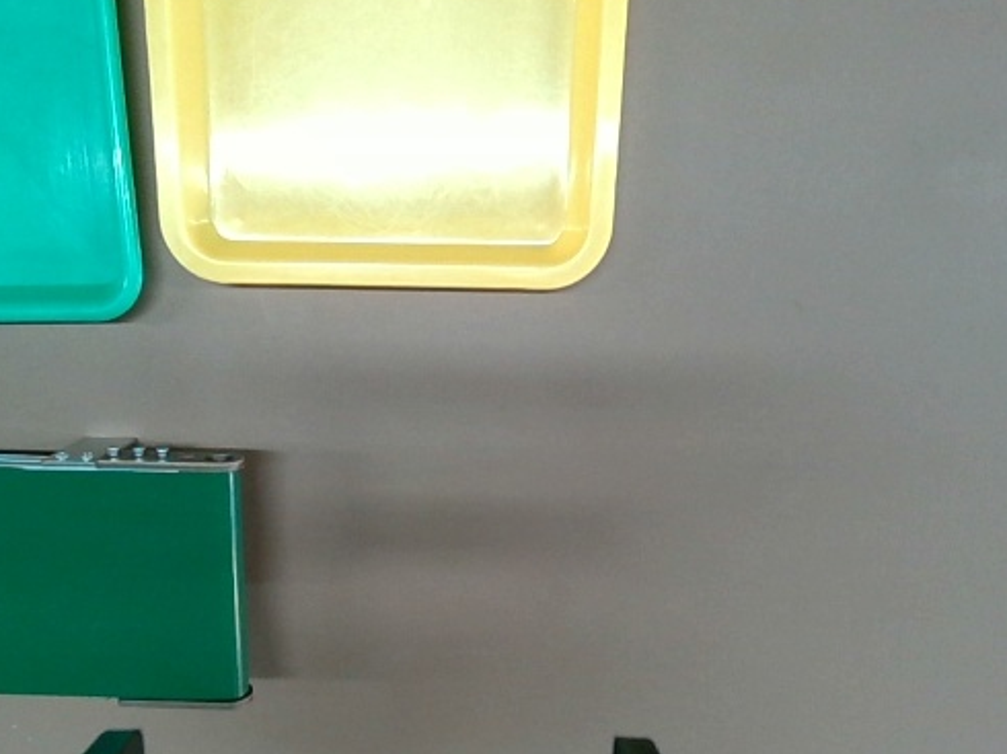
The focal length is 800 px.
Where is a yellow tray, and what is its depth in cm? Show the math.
Location: (383, 114)
Edge pixels: (157, 130), (619, 130)
Size in the image = 619 − 157 = 462 px
Actual size ≈ 26.4 cm
Depth = focal length × actual size / size in the image = 800 × 26.4 / 462 = 45.7 cm
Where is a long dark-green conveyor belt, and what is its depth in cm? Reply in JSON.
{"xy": [5, 566], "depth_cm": 47.4}
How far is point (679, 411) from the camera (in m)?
0.516
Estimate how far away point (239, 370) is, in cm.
51.2
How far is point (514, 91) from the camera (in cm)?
46.7
